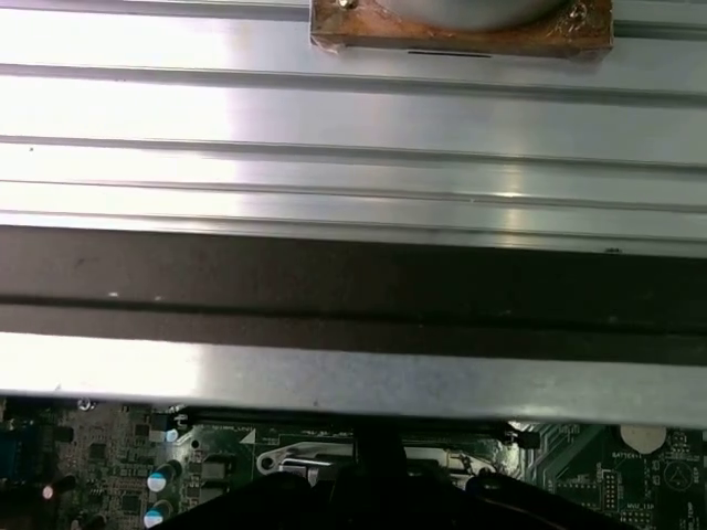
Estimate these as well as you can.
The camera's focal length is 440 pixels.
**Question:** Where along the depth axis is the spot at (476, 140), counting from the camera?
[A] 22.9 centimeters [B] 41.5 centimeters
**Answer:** A

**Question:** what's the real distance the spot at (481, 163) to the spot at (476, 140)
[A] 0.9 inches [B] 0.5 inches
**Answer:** B

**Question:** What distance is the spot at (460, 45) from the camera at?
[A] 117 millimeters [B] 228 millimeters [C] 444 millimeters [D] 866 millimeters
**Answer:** B

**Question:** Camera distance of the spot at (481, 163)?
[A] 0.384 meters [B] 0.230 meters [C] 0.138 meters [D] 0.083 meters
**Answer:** B

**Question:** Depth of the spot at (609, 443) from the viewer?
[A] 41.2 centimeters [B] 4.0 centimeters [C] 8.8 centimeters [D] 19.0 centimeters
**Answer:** D

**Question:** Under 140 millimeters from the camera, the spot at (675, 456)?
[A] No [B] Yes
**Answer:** A

